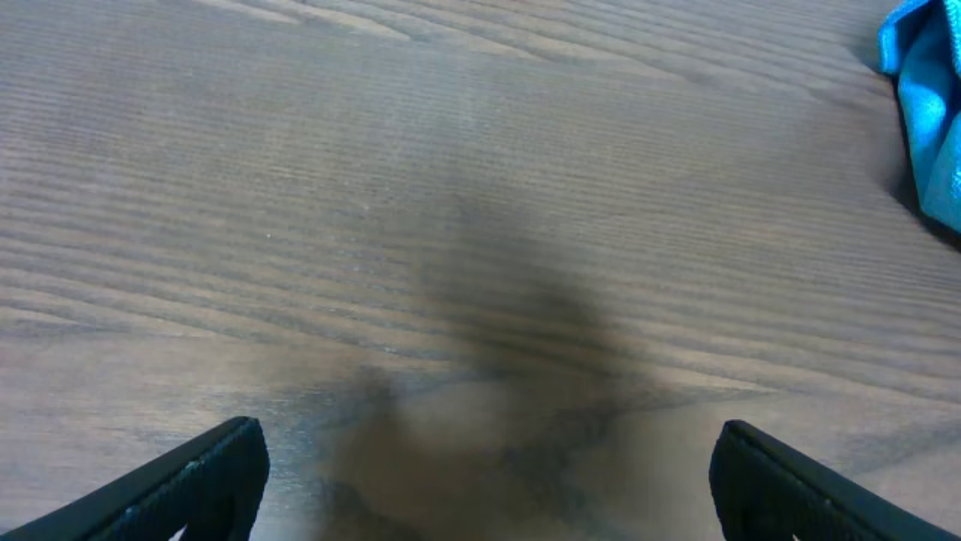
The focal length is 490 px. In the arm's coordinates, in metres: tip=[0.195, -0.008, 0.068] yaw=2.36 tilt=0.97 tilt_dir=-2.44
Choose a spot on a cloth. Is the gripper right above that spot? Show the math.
Cloth: pixel (919, 36)
Going straight down, the gripper lands at: (448, 486)
Offset right in the picture ≈ 0.274 m
Offset up in the picture ≈ 0.255 m
Picture right, in the arm's axes = (cos(yaw), sin(yaw)) = (cos(2.36), sin(2.36)) = (-0.710, 0.704)
Picture up, in the arm's axes = (-sin(yaw), cos(yaw)) = (-0.704, -0.710)
Move = offset right × picture right + offset up × picture up = 0.274 × (-0.710, 0.704) + 0.255 × (-0.704, -0.710) = (-0.374, 0.012) m
Target = tip + move = (0.195, -0.008) + (-0.374, 0.012) = (-0.179, 0.004) m
Length of the move = √((-0.374)² + 0.012²) = 0.374 m
Lined up (within 0.02 m)? 0.374 ≥ 0.02, so no
